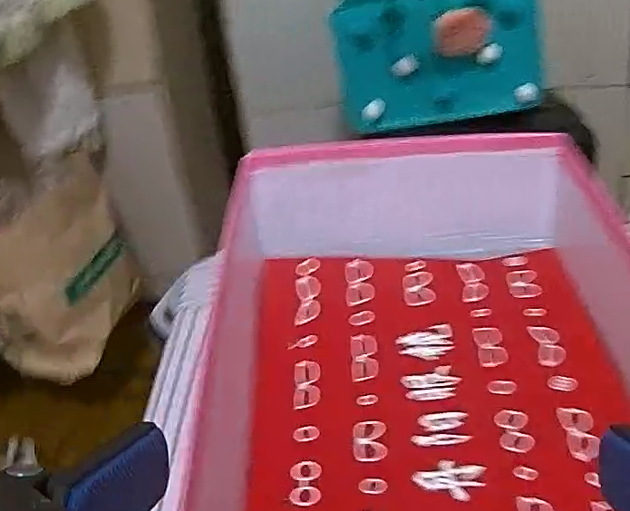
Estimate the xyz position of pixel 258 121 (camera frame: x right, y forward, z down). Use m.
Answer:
(-0.102, 1.195, -0.239)

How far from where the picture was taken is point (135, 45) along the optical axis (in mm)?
1231

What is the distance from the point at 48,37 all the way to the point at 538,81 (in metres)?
0.854

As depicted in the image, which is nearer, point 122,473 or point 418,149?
point 122,473

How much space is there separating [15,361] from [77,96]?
1.685 feet

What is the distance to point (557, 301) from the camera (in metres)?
0.403

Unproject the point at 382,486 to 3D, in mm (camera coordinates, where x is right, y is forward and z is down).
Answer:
(32, 318, 113)

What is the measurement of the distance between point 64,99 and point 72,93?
0.020 metres

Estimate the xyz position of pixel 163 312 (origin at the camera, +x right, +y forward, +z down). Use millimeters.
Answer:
(-137, 599, 50)

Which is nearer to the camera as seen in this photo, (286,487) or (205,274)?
(286,487)

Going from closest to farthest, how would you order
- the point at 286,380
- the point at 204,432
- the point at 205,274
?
1. the point at 204,432
2. the point at 286,380
3. the point at 205,274

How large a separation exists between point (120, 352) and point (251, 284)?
1.148 m

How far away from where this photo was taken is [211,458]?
26.0 cm

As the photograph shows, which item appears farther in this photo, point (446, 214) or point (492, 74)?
point (492, 74)

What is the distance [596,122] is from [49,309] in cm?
104.7

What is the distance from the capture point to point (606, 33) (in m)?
1.074

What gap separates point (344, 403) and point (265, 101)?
884 mm

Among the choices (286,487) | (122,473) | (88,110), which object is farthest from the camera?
(88,110)

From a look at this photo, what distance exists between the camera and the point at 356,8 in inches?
35.12

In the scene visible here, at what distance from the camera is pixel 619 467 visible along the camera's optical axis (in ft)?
0.383

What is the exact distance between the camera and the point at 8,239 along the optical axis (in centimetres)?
104.8

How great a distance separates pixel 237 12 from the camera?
1.082 meters

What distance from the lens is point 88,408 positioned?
4.482 ft
